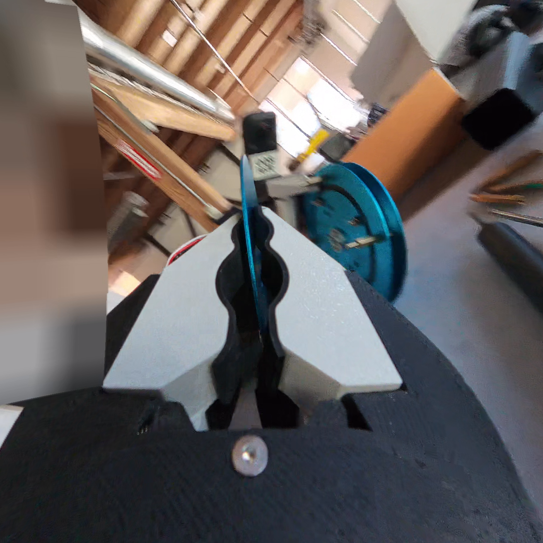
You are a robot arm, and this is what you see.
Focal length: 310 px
Guess how far the surface at (169, 476) is from the lens. Use inches.

2.0 inches

Distance from camera: which is greater, the surface at (115, 64) or the surface at (509, 424)?

the surface at (115, 64)

Estimate depth: the surface at (509, 350). Use inches.

5.7 inches

How far away from the viewer does the surface at (49, 520) sit? Use inches.

1.8 inches

